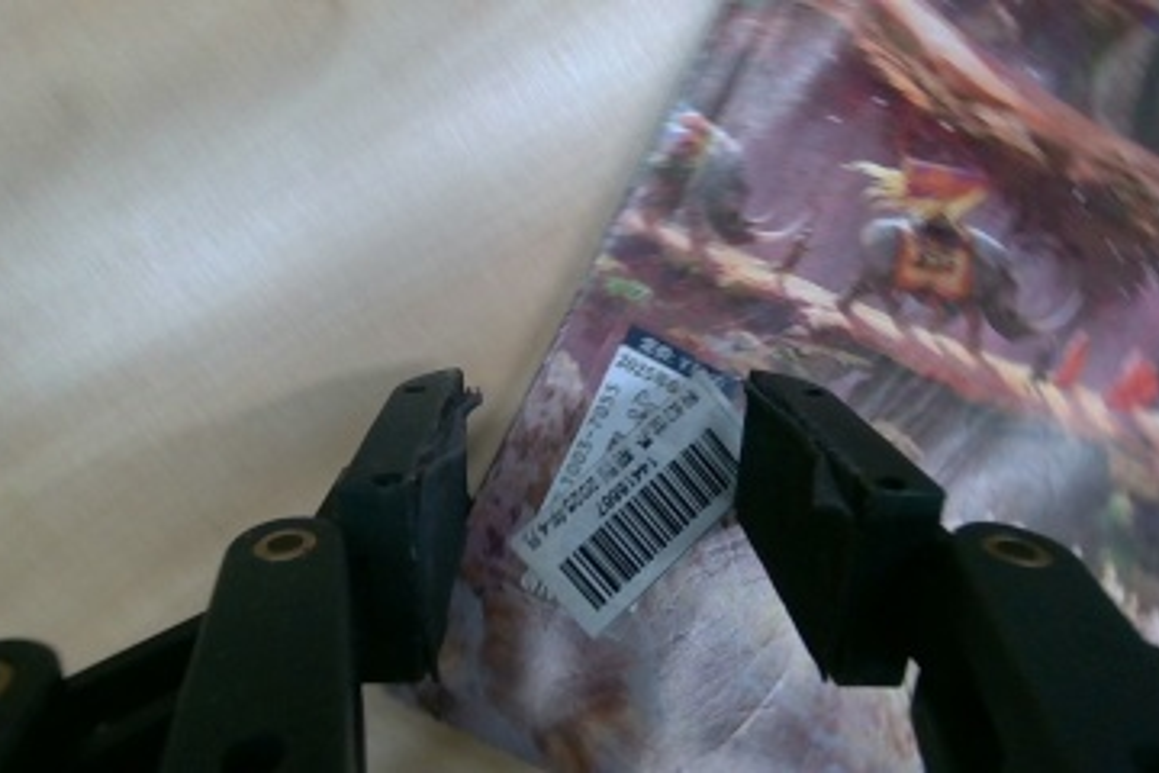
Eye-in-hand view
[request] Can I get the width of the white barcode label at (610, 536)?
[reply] Roughly 1.7 cm.
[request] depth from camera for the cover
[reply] Roughly 12.0 cm.
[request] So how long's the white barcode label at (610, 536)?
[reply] Roughly 3.8 cm.
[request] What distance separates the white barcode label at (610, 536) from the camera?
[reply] Roughly 9.7 cm.
